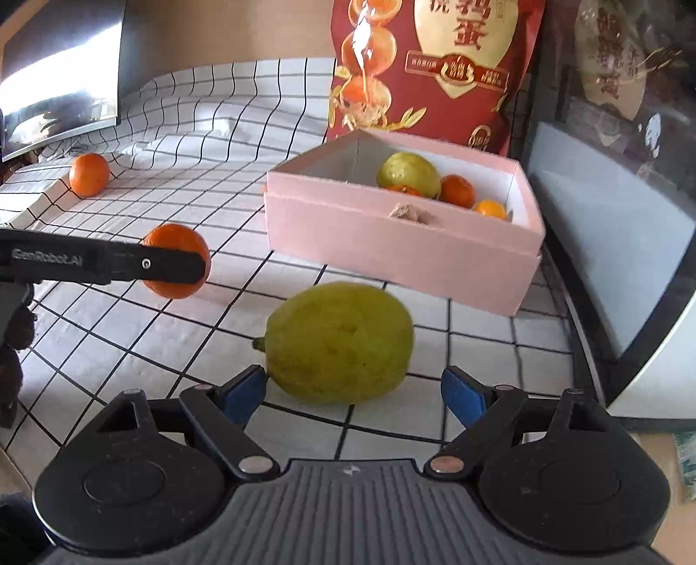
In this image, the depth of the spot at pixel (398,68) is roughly 31 cm.
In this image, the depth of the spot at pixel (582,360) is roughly 16 cm.
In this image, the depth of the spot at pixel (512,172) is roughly 32 cm.
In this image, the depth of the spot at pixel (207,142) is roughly 44 cm.
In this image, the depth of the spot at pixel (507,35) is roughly 24 cm.
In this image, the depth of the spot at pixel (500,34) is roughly 24 cm.
